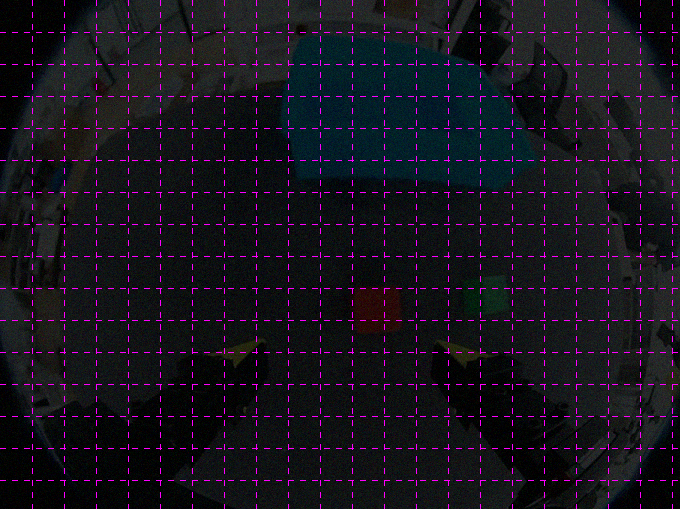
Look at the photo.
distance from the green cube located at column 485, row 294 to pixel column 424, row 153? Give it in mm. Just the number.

122

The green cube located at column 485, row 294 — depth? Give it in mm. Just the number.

153

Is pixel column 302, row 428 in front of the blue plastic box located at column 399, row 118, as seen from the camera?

Yep

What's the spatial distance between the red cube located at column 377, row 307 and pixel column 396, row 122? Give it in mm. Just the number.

200

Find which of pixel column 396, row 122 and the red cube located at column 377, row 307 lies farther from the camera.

pixel column 396, row 122

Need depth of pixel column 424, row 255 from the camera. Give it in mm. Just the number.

186

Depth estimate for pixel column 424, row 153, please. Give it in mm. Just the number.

158

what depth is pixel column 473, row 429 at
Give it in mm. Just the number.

149

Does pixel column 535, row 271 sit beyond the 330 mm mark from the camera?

Nope

